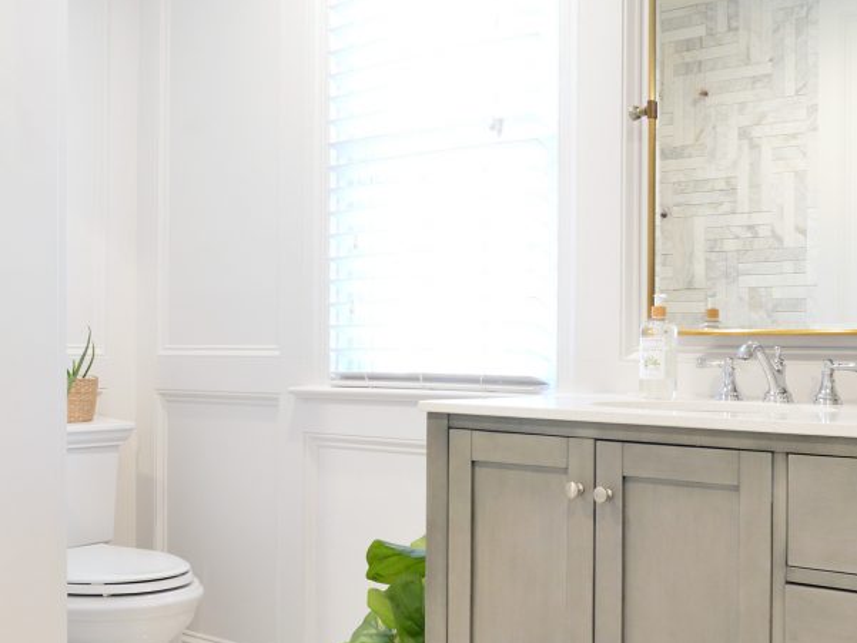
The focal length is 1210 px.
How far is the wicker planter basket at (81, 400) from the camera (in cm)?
321.9
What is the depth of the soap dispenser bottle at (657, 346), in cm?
227.5
